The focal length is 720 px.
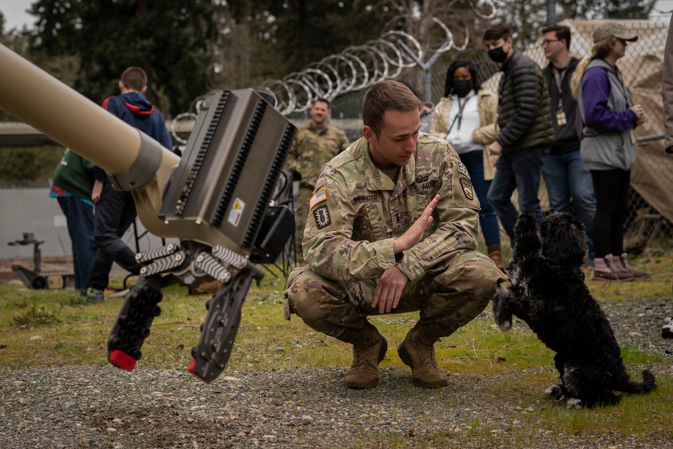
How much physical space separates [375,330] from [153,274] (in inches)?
70.9

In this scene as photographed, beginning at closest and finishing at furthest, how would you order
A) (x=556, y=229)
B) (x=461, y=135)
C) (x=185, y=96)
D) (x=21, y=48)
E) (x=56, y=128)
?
(x=56, y=128), (x=556, y=229), (x=461, y=135), (x=185, y=96), (x=21, y=48)

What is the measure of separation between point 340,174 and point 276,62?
2712 cm

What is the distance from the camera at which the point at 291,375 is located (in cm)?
409

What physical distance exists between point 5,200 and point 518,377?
56.3 ft

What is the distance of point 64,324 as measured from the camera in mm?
6148

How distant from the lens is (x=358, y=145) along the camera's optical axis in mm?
3740

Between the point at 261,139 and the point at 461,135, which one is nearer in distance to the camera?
the point at 261,139

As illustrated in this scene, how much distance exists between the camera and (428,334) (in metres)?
3.82

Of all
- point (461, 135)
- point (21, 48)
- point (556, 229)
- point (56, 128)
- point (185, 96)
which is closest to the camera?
point (56, 128)

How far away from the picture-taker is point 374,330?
394 cm

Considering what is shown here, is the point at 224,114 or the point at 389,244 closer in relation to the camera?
the point at 224,114

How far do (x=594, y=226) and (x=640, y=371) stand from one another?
284cm

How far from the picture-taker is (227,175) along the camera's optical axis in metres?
2.24

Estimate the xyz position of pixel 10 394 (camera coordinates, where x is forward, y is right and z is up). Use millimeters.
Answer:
(3822, -1739, -908)

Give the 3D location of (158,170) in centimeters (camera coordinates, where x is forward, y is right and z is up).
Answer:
(233, -58, 18)

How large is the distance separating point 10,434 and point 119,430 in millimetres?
471

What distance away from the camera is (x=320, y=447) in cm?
294

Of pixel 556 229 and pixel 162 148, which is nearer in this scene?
pixel 162 148

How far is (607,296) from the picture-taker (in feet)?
20.1

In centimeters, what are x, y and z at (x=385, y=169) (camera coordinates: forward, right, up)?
(368, 25, 28)

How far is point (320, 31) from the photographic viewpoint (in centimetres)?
2706

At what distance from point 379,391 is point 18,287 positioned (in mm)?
9265
